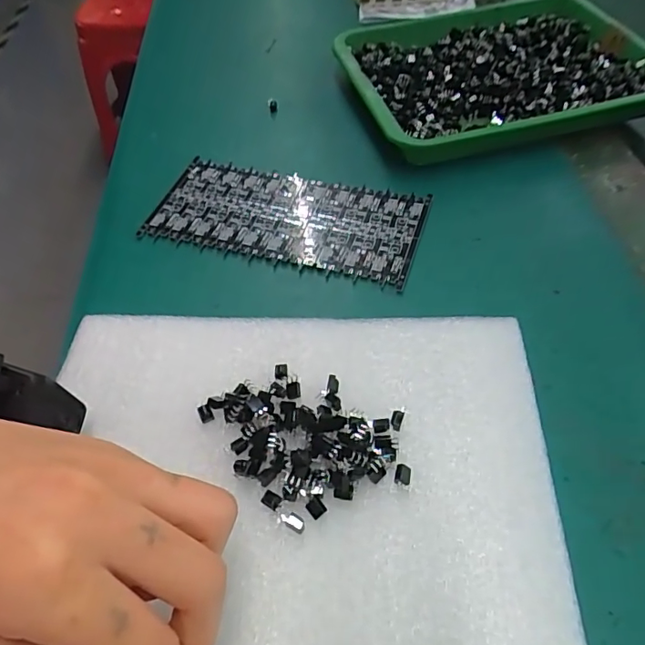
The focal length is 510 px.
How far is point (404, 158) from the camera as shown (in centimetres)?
34.9

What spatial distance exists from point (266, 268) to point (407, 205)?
0.095 m

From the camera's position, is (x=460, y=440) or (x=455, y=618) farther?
(x=460, y=440)

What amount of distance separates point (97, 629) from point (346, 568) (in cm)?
9.1

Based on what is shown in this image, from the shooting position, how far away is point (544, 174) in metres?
0.336

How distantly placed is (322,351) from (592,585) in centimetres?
14.0

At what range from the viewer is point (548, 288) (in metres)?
0.275

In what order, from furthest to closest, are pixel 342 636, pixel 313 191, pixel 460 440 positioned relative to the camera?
pixel 313 191 > pixel 460 440 > pixel 342 636

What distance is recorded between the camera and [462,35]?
1.398 ft

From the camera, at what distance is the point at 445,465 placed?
0.671ft

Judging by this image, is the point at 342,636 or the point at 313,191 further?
the point at 313,191

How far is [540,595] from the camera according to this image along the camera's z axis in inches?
6.82

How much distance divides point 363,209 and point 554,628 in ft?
0.768

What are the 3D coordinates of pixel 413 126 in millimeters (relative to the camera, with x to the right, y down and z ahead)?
(61, -132, 353)

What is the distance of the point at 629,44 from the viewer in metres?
0.398

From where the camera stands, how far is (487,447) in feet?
0.685

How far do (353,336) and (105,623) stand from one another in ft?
0.520

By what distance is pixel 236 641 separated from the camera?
17.0 cm

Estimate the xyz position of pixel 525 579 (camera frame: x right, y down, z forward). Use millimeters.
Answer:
(71, 90, 177)

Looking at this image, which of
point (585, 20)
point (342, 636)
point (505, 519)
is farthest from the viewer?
point (585, 20)

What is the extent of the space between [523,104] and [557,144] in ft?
0.130

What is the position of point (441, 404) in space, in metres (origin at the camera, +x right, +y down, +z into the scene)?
(0.051, 0.036, 0.221)

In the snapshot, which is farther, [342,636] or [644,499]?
[644,499]
